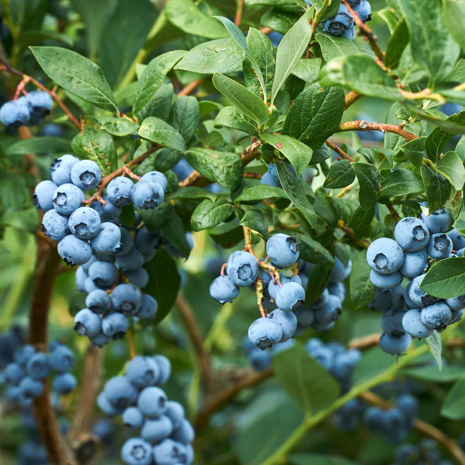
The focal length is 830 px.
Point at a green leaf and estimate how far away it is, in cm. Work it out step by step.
Location: (290, 51)
Endpoints: (270, 106), (311, 7)
Span in the image = √((311 - 270)² + (106 - 7)²) = 107 px
Real span ≈ 4.6 cm
Distance from the camera = focal length · real span / span in the image = 830 · 4.6 / 107 = 35.7 cm
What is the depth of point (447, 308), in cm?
35.9
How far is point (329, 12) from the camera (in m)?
0.380
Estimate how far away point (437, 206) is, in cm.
36.1
